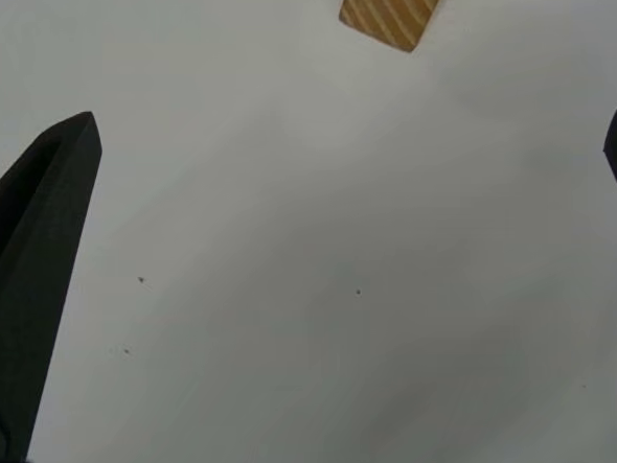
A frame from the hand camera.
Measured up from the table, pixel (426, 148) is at 0.000 m.
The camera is 0.206 m above the table.
